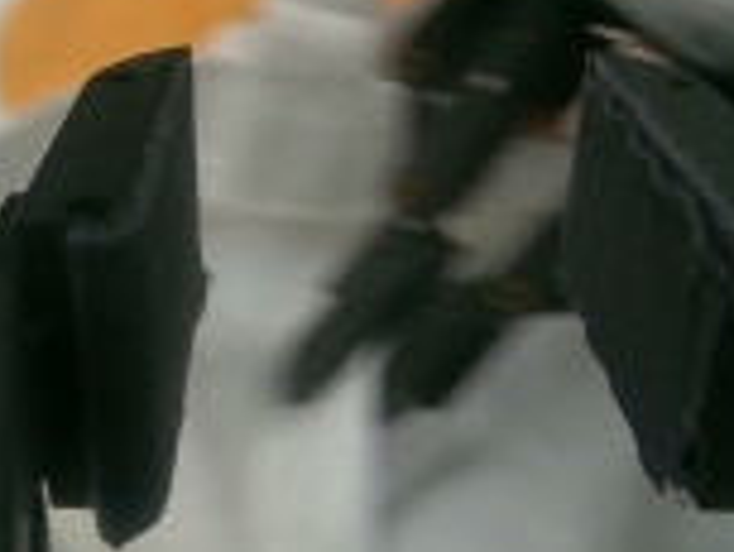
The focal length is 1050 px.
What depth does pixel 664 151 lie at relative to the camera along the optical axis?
9.5 centimetres

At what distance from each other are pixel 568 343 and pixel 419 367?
6.1cm

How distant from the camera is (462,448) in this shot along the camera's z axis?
22.3 cm

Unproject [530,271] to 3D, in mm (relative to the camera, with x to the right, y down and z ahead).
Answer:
(28, -1, 180)

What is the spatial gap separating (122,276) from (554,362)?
17.0cm

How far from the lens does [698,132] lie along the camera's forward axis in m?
0.10

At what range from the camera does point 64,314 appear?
0.08 metres

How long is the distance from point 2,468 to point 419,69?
0.14 m

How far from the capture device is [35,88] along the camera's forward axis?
284 millimetres

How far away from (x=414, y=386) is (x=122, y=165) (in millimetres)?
111

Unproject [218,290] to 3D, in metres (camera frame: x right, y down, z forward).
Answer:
(-0.033, 0.003, 0.231)

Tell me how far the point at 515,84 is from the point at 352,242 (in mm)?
70

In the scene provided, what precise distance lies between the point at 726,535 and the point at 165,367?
0.520 feet

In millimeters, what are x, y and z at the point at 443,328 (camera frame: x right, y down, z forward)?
(13, 9, 185)

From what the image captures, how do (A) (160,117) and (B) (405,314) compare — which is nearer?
(A) (160,117)

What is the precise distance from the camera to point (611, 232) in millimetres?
105

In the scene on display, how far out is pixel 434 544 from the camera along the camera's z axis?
210 mm

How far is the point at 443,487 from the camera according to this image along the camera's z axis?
218mm

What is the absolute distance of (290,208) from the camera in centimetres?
23.6
